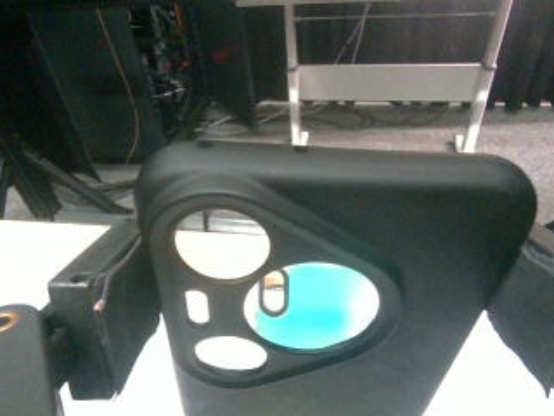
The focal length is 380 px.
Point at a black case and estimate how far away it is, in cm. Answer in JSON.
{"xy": [418, 219], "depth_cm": 7.1}
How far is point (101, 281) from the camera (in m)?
0.068
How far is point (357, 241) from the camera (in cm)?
7.3
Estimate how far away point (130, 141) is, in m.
1.477
